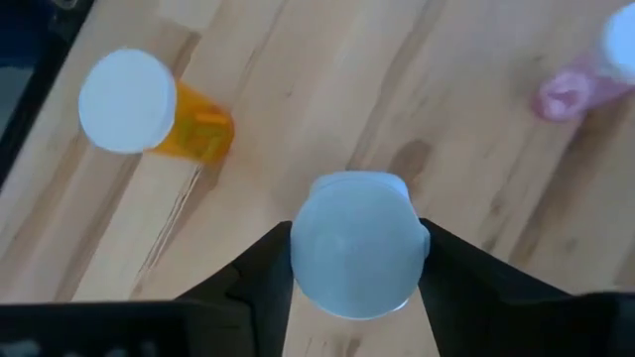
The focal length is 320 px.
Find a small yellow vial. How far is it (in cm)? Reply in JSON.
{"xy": [144, 113], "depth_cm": 13.5}
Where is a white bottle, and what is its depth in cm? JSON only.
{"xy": [360, 237], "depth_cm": 8.7}
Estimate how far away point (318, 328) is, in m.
0.18
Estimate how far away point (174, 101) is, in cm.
13.7
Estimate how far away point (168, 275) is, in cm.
20.0
